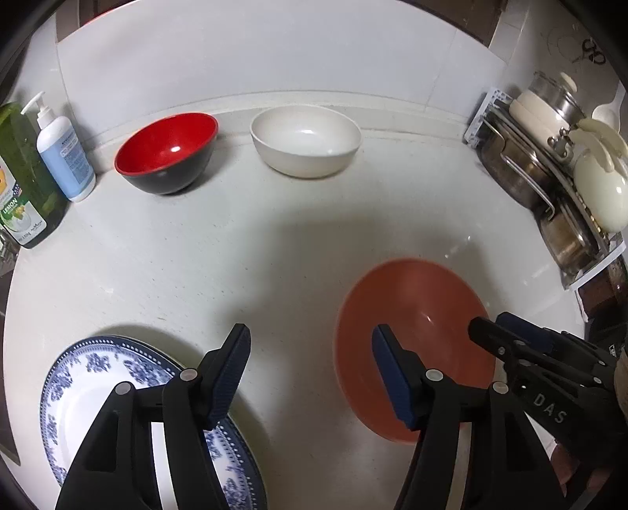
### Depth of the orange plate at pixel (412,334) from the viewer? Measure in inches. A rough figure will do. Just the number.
7

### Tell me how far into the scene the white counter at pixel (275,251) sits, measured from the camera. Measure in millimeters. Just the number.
213

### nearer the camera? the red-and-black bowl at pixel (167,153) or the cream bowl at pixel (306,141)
red-and-black bowl

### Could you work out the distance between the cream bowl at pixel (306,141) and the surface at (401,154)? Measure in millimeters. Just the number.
152

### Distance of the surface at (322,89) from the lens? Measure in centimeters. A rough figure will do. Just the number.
28

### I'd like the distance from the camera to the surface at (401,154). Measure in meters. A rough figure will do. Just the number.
0.33

